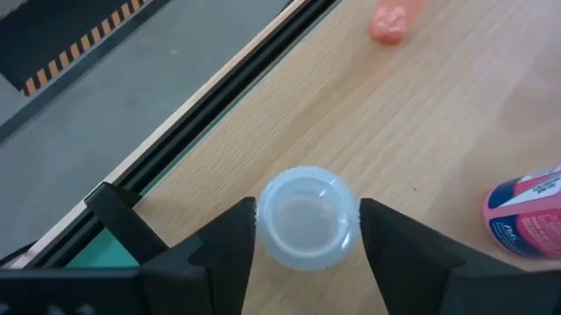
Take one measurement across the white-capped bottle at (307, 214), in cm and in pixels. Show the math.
Real size ≈ 4.2 cm
Opposite edges: (307, 166), (307, 270)
Size in pixels = 270 - 166 = 104 px
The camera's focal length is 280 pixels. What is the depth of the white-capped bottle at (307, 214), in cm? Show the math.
Distance from the camera = focal length × real size / size in pixels = 280 × 4.2 / 104 = 11.3 cm
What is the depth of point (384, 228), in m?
0.084
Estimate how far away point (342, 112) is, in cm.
15.8
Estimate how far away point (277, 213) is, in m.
0.115
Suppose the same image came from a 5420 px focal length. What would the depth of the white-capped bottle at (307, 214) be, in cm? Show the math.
Distance from the camera = focal length × real size / size in pixels = 5420 × 4.2 / 104 = 218.9 cm
